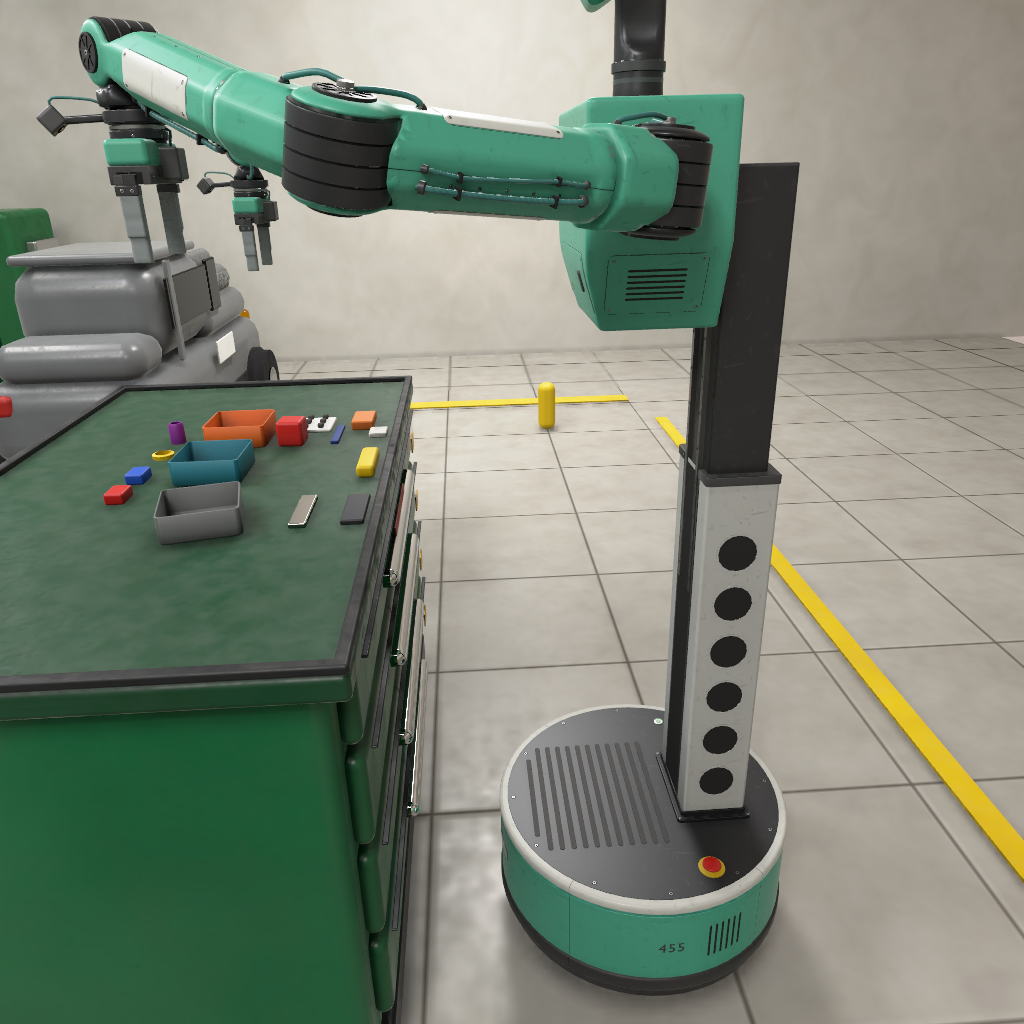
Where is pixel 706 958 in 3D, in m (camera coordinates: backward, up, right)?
(-1.446, -0.805, 0.351)

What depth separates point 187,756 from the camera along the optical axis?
101.7 cm

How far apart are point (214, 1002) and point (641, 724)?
3.295 feet

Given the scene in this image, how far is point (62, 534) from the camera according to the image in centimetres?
133.1

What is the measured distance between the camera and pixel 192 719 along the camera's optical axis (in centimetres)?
99.6

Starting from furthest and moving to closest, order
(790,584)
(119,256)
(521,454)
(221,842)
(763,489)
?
1. (521,454)
2. (119,256)
3. (790,584)
4. (763,489)
5. (221,842)

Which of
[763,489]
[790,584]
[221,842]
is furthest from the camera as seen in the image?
[790,584]

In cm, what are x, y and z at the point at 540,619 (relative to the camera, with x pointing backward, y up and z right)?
(-278.7, -37.3, 9.9)

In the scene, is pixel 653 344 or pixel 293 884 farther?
pixel 653 344

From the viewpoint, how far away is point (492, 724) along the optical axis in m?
2.266

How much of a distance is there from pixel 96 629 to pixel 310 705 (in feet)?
1.010

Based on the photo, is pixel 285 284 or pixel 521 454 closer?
pixel 521 454

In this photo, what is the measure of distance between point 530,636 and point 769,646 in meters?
0.778

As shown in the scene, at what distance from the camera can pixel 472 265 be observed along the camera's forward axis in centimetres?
648.9

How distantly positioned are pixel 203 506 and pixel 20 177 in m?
6.145

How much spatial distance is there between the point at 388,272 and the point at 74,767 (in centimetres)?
592.1

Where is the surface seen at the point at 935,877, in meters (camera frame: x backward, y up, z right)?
(-1.751, -0.798, 0.924)

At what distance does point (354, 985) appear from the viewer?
1204 mm

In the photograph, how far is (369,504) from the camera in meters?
1.422

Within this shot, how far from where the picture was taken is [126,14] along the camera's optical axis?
5.675m

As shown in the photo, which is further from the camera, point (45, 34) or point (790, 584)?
point (45, 34)

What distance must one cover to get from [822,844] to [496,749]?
83.1 centimetres

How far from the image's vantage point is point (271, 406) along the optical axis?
2.036 metres
